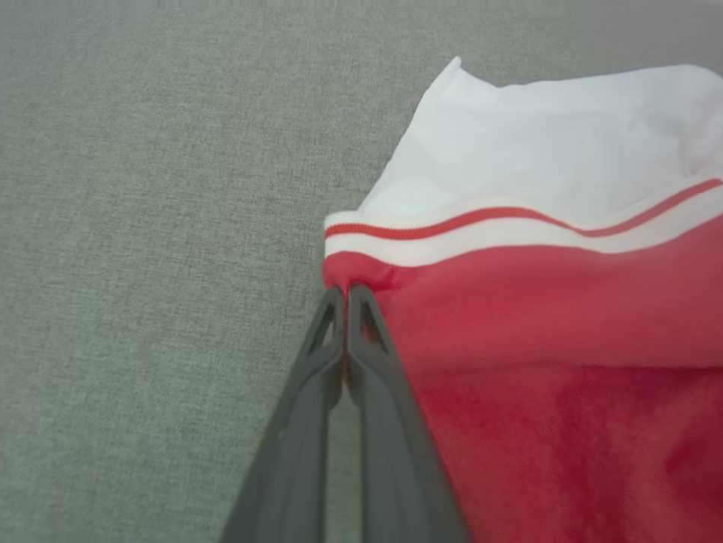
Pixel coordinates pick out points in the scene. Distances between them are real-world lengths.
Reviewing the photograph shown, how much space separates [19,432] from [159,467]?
0.167 feet

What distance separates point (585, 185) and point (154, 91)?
0.202m

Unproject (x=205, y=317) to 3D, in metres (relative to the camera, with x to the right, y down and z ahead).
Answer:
(-0.057, 0.017, 0.129)

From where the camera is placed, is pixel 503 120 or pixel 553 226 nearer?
pixel 553 226

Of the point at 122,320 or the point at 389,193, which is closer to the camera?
the point at 122,320

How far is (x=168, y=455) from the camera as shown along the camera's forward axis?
0.367 ft

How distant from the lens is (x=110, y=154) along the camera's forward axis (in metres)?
0.156

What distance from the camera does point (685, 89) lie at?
0.153 metres

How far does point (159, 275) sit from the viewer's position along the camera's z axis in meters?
0.134

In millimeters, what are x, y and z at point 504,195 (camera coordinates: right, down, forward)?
(57, -30, 149)

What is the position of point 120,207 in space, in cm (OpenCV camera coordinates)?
(-10.0, -2.7, 14.5)

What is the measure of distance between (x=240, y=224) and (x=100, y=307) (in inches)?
2.37

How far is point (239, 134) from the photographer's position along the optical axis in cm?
16.4

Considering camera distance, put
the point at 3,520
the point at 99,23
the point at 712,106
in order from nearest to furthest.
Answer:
the point at 3,520 < the point at 712,106 < the point at 99,23

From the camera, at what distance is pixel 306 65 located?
18.9cm

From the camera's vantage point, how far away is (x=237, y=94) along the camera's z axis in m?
0.175

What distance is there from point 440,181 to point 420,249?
0.041m

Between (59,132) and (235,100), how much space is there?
84 millimetres

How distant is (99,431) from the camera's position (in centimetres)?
11.2

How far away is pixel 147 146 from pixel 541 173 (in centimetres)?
17.2

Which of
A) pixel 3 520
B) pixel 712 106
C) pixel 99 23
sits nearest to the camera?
pixel 3 520

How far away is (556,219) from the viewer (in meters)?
0.146

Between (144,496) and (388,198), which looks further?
(388,198)
